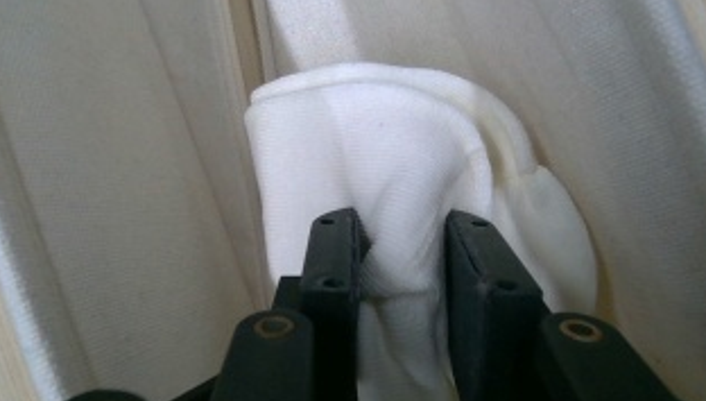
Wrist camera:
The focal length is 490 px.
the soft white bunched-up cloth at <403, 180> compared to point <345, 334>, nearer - point <345, 334>
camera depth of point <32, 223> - 7.6cm
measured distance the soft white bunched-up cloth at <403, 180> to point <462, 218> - 1.4cm
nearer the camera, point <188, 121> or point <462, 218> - point <462, 218>
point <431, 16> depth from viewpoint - 16.3cm
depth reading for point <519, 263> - 8.0cm
